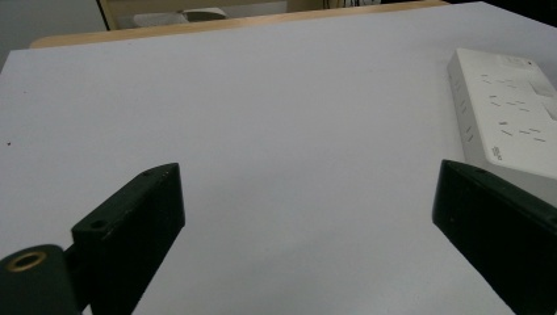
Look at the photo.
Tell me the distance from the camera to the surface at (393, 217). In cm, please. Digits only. 18.4
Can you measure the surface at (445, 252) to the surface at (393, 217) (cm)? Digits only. 3.5
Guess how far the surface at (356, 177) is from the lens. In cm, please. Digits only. 20.8
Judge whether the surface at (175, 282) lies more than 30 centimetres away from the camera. no
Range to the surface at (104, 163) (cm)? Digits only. 20.4
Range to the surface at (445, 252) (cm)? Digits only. 16.8
